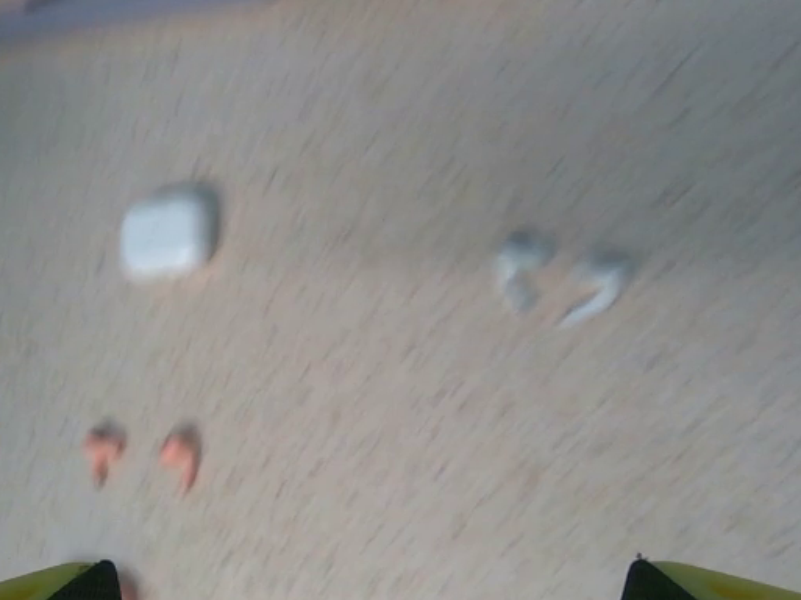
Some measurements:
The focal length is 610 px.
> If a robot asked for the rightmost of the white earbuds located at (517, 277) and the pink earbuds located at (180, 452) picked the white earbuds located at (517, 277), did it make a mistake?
no
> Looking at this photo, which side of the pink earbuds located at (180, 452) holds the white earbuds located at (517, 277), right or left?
right
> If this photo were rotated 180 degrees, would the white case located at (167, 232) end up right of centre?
yes
